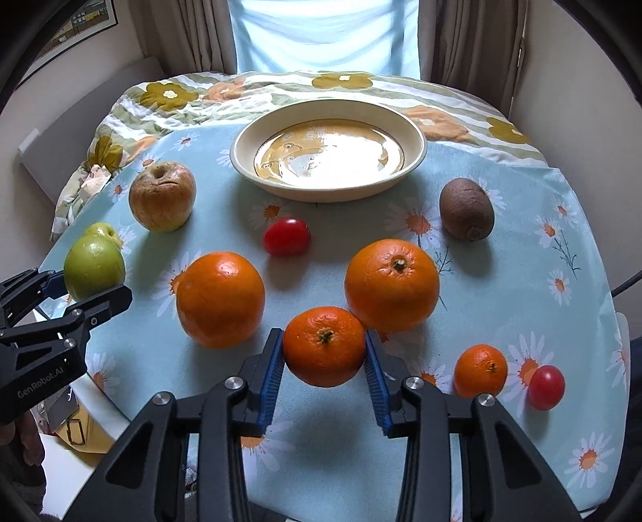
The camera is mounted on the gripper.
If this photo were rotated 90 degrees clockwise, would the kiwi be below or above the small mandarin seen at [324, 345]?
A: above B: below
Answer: B
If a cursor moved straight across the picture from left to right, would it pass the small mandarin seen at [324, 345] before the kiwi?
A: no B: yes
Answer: B
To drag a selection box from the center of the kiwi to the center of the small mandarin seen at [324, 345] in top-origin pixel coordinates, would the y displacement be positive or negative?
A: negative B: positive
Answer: B
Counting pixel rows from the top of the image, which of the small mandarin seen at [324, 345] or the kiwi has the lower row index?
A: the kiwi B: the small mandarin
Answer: A
